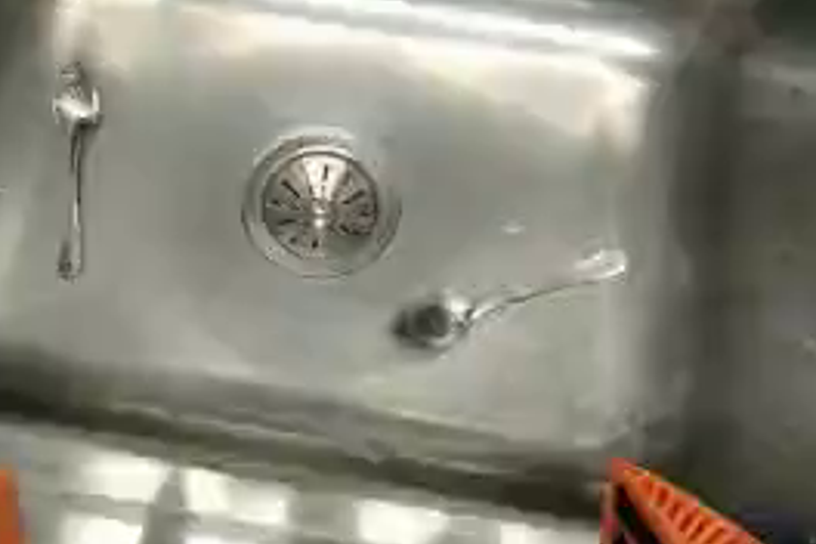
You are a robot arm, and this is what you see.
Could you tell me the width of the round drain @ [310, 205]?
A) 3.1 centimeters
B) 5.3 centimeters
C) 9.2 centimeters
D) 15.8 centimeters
C
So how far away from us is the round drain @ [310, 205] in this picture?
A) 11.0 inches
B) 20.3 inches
B
